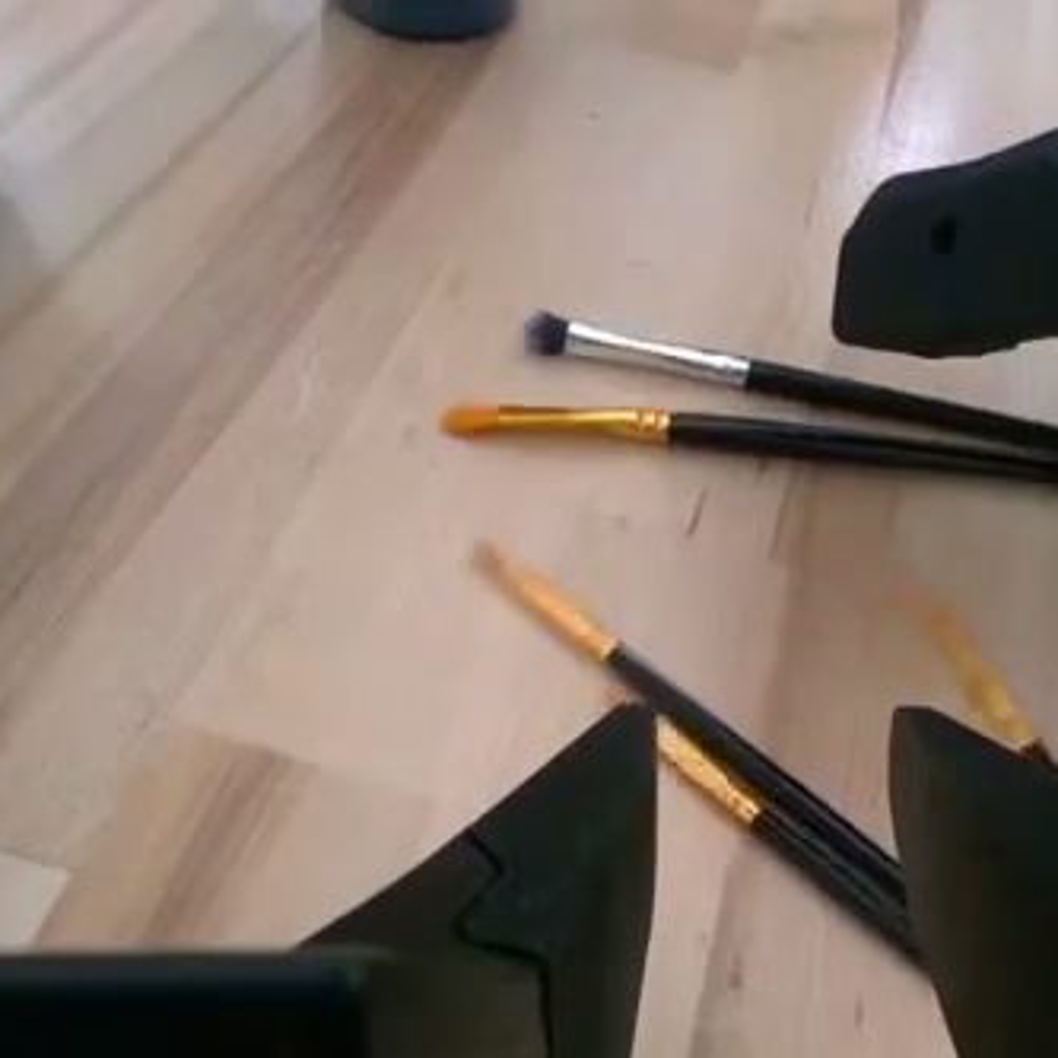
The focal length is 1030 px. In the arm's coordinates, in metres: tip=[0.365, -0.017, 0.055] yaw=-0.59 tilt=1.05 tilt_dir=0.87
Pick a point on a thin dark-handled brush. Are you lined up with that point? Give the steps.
Thin dark-handled brush: at (786, 795)
Going straight down, the gripper lands at: (677, 953)
Error right in the image ≈ 0.018 m
Error up in the image ≈ 0.027 m
Image right, in the arm's axes = (cos(yaw), sin(yaw)) = (cos(-0.59), sin(-0.59)) = (0.831, -0.556)
Image up, in the arm's axes = (-sin(yaw), cos(yaw)) = (0.556, 0.831)
Move = error right · image right + error up · image up = 0.018 · (0.831, -0.556) + 0.027 · (0.556, 0.831) = (0.030, 0.012) m
New position = tip + move = (0.365, -0.017) + (0.030, 0.012) = (0.395, -0.005) m
Distance to move = √(0.030² + 0.012²) = 0.032 m
Lined up (within 0.02 m)? 0.032 ≥ 0.02, so no
